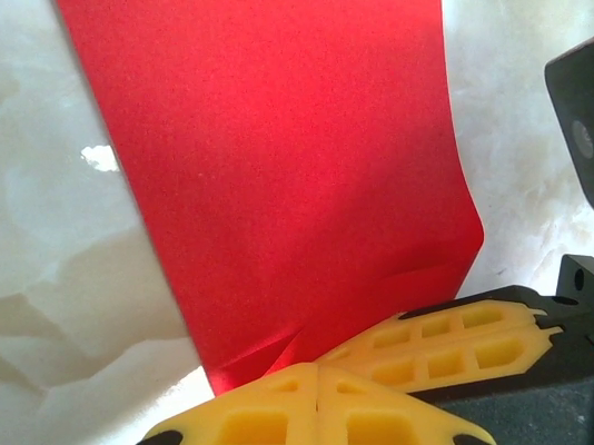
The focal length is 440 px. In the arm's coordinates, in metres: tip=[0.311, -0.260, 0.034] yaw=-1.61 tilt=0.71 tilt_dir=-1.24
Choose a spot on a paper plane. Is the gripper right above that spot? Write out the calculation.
Paper plane: at (300, 156)
Where the gripper would land: (265, 347)
Offset right in the image ~ 0.010 m
Offset up in the image ~ 0.047 m
Image right, in the arm's axes = (cos(yaw), sin(yaw)) = (cos(-1.61), sin(-1.61)) = (-0.039, -0.999)
Image up, in the arm's axes = (-sin(yaw), cos(yaw)) = (0.999, -0.039)
Move = offset right * image right + offset up * image up = 0.010 * (-0.039, -0.999) + 0.047 * (0.999, -0.039) = (0.047, -0.012) m
New position = tip + move = (0.311, -0.260) + (0.047, -0.012) = (0.358, -0.272) m
Length of the move = sqrt(0.047**2 + (-0.012)**2) = 0.049 m
Lined up (within 0.02 m)? 0.049 >= 0.02, so no
